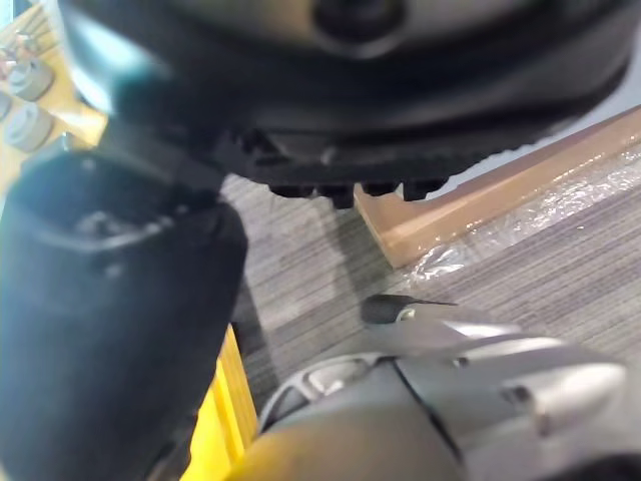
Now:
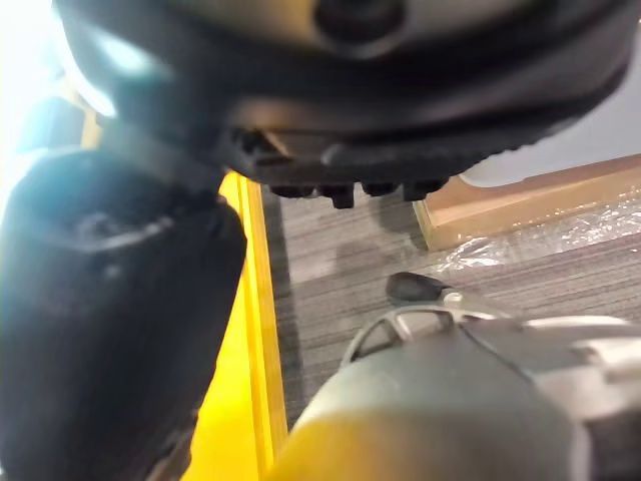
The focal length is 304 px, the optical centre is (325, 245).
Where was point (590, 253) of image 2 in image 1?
[542, 238]
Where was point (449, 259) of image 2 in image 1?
[414, 272]
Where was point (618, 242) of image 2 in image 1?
[564, 222]
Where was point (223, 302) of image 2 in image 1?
on the gripper
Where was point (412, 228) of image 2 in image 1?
[373, 250]
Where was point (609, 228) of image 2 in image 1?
[554, 212]
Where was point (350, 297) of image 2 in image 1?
[326, 333]
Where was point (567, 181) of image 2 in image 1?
[498, 180]
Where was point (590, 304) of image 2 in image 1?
[555, 287]
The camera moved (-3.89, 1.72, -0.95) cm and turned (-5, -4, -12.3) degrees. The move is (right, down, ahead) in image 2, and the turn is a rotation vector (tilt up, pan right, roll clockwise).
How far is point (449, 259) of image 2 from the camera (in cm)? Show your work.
Same point in image 1: (414, 272)
Lens distortion: small
With the camera's turn undone = (414, 272) rotated by (5, 4, 12.3) degrees = (432, 267)
Disparity in x = 432 - 449 = -17 px
Pixels from centre = 432 - 325 = 107 px
Depth = (focal length · move right - pixels from centre · move ahead) / disparity = (304 · (-3.89) - 107 · (-0.95)) / (-17) = (-1182.56 - (-101.65)) / (-17) = -1080.91 / (-17) = 63.6 cm
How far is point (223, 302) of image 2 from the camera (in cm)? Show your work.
Same point in image 1: it moves with the camera, so can't triangulate
Estimated depth ≈ 7.8 cm
